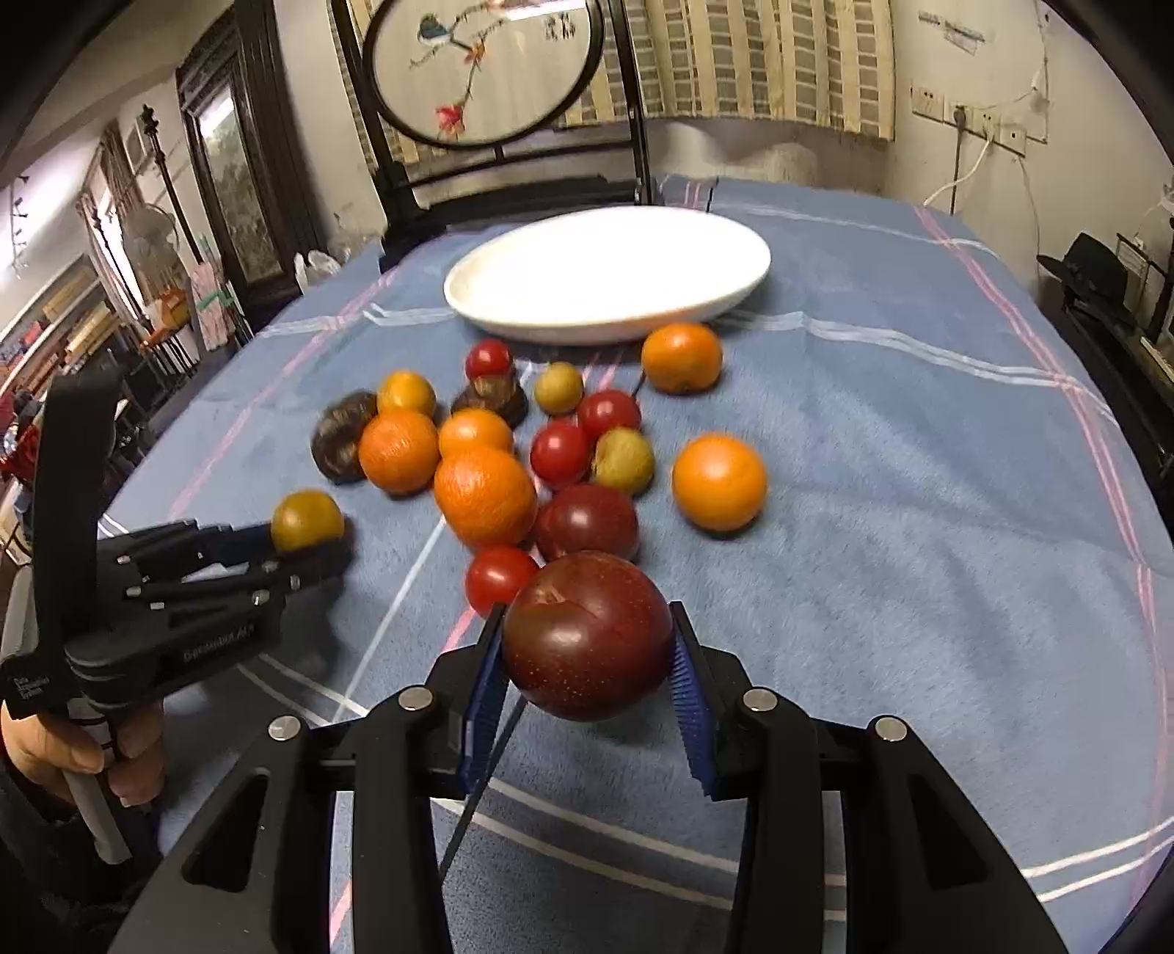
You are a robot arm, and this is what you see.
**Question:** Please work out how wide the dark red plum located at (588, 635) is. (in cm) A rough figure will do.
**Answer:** 4

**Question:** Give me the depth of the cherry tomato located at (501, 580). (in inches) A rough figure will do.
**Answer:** 6

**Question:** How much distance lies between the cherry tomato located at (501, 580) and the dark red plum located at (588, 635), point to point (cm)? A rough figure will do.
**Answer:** 7

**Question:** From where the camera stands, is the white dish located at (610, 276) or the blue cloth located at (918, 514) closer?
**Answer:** blue cloth

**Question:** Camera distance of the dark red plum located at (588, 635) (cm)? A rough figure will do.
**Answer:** 10

